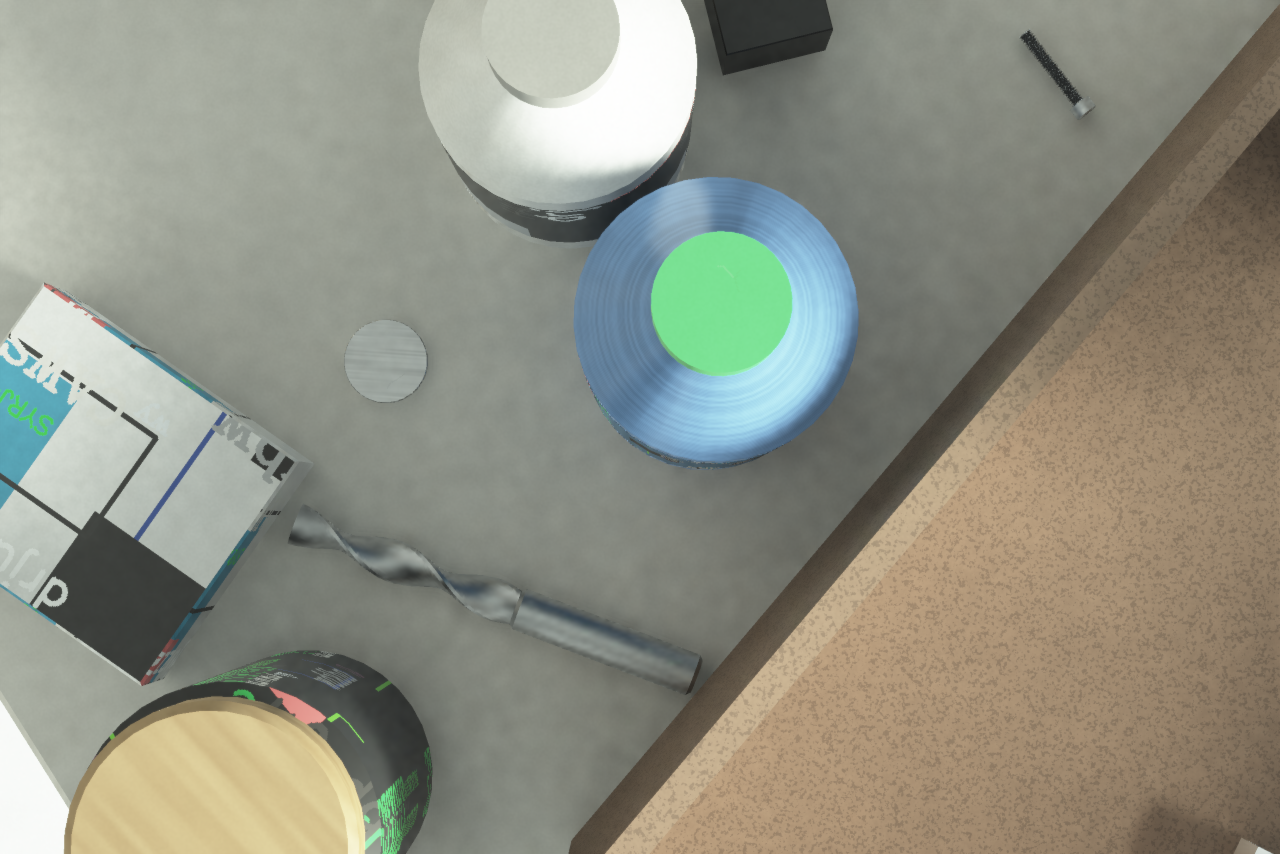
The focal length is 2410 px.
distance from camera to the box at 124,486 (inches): 24.4
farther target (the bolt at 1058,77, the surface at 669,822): bolt at 1058,77
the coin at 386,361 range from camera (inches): 25.5
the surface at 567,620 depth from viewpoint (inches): 25.1
